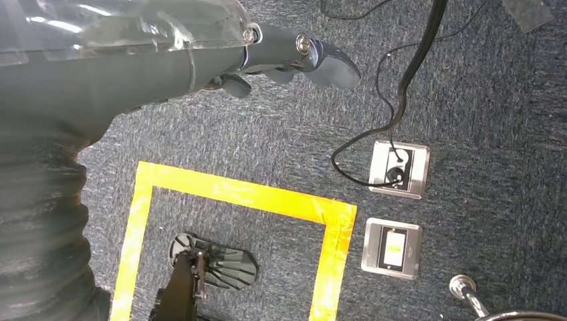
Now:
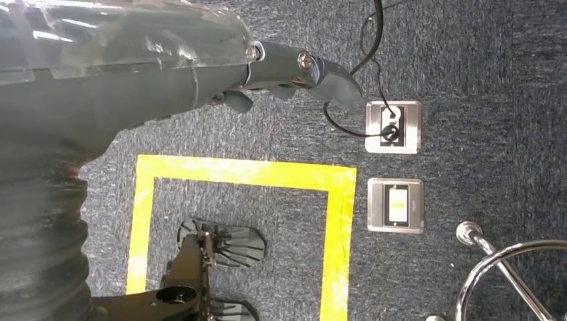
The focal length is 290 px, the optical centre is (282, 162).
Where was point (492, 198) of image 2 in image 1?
[490, 255]
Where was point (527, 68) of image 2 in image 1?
[543, 128]
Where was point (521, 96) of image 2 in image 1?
[532, 156]
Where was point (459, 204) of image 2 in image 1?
[455, 256]
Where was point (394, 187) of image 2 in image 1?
[393, 230]
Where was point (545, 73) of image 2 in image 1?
[560, 136]
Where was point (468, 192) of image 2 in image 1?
[466, 246]
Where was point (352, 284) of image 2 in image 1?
[339, 320]
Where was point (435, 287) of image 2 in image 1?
out of view
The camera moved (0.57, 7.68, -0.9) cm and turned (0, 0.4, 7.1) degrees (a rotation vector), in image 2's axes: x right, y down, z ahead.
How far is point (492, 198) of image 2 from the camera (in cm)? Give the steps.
Match in image 1: (490, 255)
Lens distortion: small
Without the rotation = (490, 255) rotated by (0, -0.4, -7.1) degrees = (497, 228)
Disparity in y = 228 - 198 = 30 px
Pixels from centre = 228 - 162 = 66 px
Depth = (focal length × move down - pixels from centre × move ahead) / disparity = (290 × 7.68 - 66 × (-0.9)) / 30 = (2227.2 - (-59.4)) / 30 = 2286.6 / 30 = 76.2 cm
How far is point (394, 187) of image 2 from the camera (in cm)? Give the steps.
Match in image 1: (393, 230)
Lens distortion: small
Without the rotation = (393, 230) rotated by (0, -0.4, -7.1) degrees = (398, 216)
Disparity in y = 216 - 187 = 29 px
Pixels from centre = 216 - 162 = 54 px
Depth = (focal length × move down - pixels from centre × move ahead) / disparity = (290 × 7.68 - 54 × (-0.9)) / 29 = (2227.2 - (-48.6)) / 29 = 2275.8 / 29 = 78.5 cm
